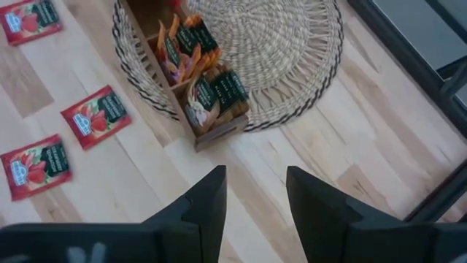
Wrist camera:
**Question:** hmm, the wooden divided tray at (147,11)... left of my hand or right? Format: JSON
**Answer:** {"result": "left"}

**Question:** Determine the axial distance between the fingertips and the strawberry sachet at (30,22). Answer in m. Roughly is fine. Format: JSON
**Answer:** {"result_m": 0.29}

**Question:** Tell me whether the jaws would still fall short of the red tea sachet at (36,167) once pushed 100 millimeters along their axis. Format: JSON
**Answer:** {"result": true}

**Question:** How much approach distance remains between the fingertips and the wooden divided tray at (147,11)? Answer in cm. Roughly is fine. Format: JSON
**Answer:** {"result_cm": 28}

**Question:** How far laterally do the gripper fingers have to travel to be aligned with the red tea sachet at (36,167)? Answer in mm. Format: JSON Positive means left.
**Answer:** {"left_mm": 275}

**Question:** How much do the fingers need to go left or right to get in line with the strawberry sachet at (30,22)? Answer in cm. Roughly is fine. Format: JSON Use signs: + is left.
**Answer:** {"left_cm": 32}

